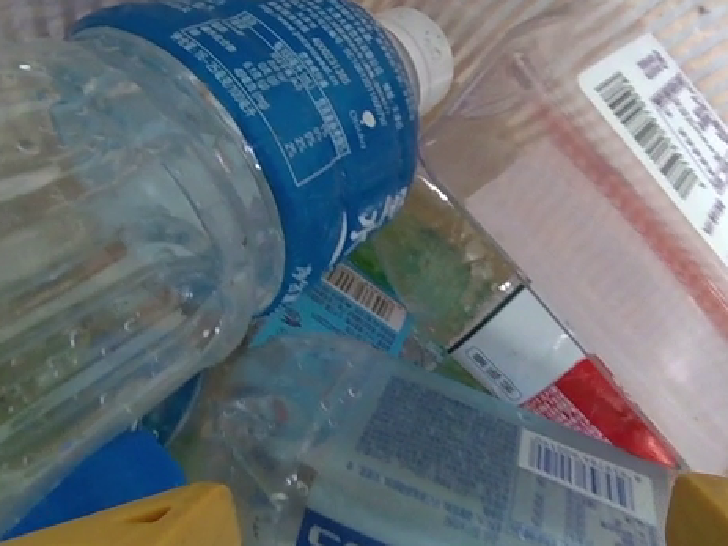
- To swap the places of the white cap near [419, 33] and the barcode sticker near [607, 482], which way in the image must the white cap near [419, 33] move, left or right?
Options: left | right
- right
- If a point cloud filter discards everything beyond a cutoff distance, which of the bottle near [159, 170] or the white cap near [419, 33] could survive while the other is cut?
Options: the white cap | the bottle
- the bottle
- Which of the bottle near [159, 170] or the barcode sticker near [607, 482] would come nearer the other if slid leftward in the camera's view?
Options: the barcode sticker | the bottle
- the barcode sticker
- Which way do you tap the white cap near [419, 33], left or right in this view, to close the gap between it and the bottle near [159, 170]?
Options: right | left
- left
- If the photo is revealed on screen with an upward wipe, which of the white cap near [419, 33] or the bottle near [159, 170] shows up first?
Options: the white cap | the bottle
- the bottle
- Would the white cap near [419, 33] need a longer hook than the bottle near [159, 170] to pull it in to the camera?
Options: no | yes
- yes
